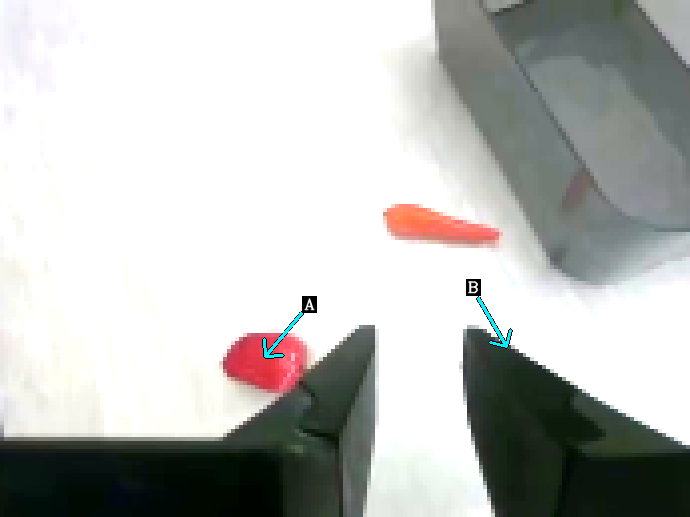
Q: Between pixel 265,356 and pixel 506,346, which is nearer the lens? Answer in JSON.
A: {"answer": "pixel 506,346"}
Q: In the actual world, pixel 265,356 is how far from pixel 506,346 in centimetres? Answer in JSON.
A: {"answer_cm": 13.5}
